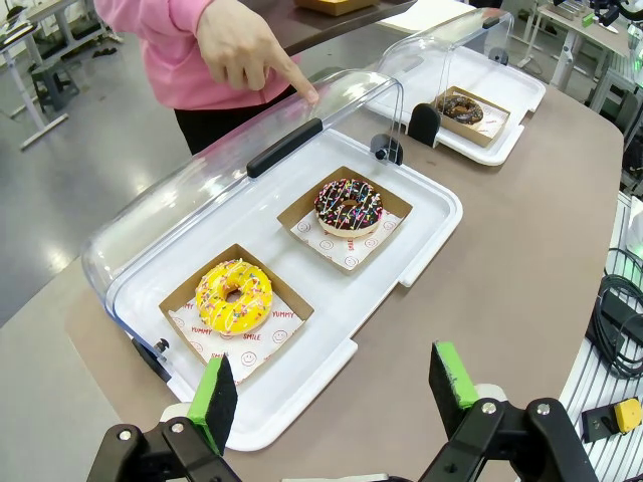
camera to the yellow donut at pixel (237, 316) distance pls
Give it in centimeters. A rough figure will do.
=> Approximately 40 centimeters.
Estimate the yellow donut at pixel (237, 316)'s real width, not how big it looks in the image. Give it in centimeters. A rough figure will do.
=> I'd say 9 centimeters.
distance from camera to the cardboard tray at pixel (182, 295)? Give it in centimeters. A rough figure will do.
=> The depth is 43 centimeters.
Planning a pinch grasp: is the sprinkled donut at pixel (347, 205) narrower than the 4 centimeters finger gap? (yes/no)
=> No
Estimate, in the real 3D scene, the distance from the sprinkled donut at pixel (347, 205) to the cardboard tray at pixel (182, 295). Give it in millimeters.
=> Approximately 246 millimeters.
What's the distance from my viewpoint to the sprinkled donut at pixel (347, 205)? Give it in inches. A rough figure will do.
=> 19 inches.
